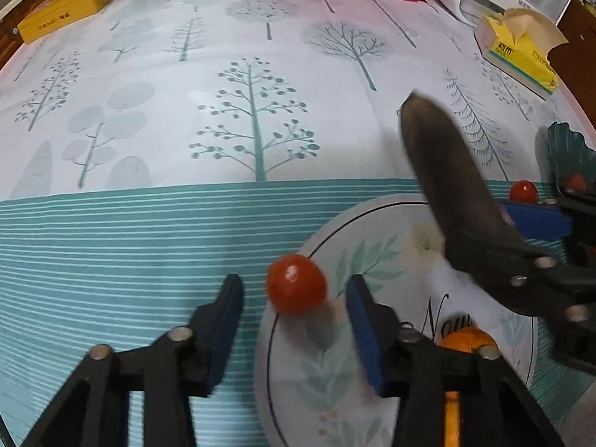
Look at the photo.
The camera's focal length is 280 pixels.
The red tomato at pixel (296, 282) lies at roughly 11.8 cm from the camera.
The real-world width of the red tomato at pixel (296, 282) is close to 2.6 cm.
